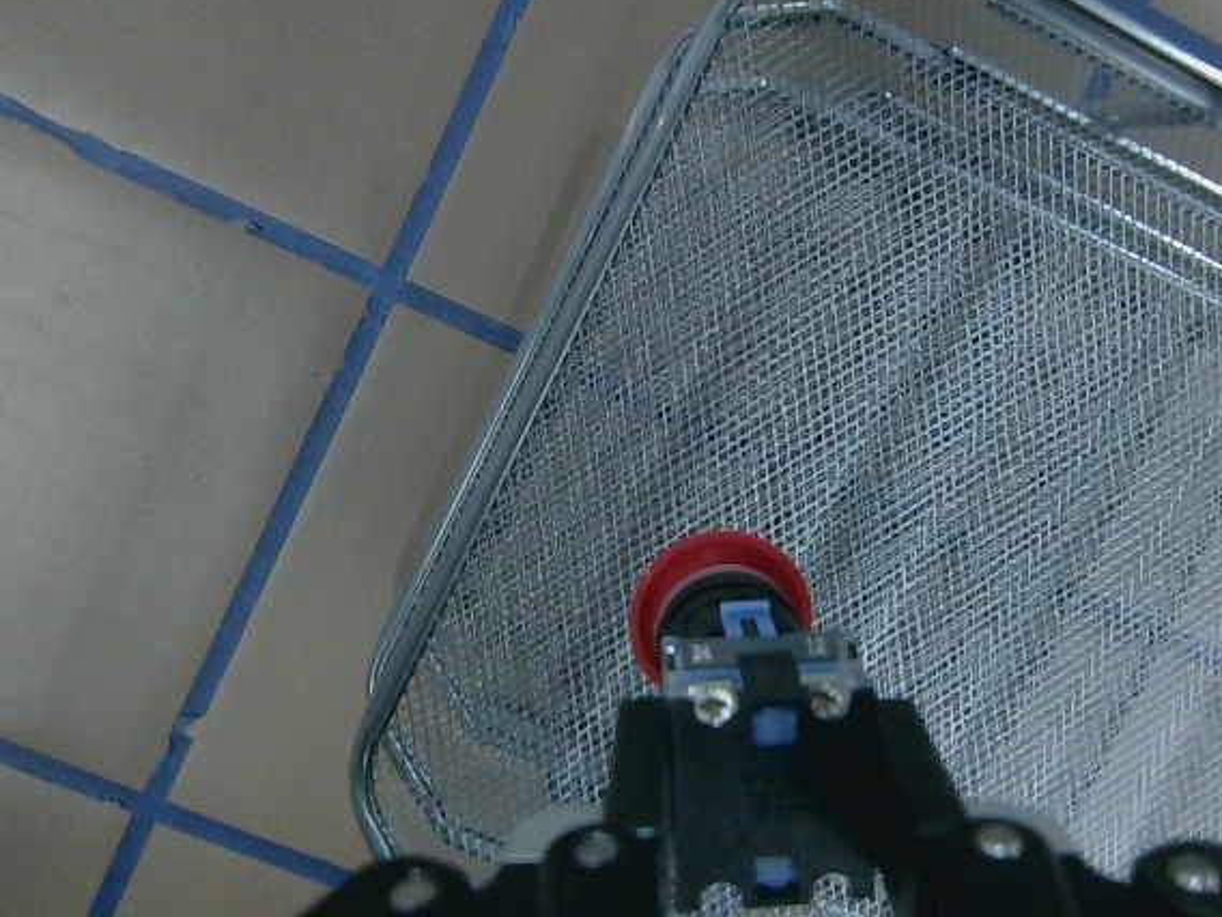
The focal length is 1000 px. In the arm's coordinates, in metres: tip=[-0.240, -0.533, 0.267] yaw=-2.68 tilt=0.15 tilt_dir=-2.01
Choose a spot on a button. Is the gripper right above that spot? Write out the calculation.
Button: pixel (715, 584)
Spot straight below the gripper: (766, 760)
Offset right in the picture ≈ -0.002 m
Offset up in the picture ≈ 0.019 m
Picture right, in the arm's axes = (cos(yaw), sin(yaw)) = (cos(-2.68), sin(-2.68)) = (-0.895, -0.445)
Picture up, in the arm's axes = (-sin(yaw), cos(yaw)) = (0.445, -0.895)
Move = offset right × picture right + offset up × picture up = -0.002 × (-0.895, -0.445) + 0.019 × (0.445, -0.895) = (0.010, -0.016) m
Goal = tip + move = (-0.240, -0.533) + (0.010, -0.016) = (-0.230, -0.549) m
Distance to move = √(0.010² + (-0.016)²) = 0.019 m
Lined up (within 0.02 m)? 0.019 < 0.02, so yes
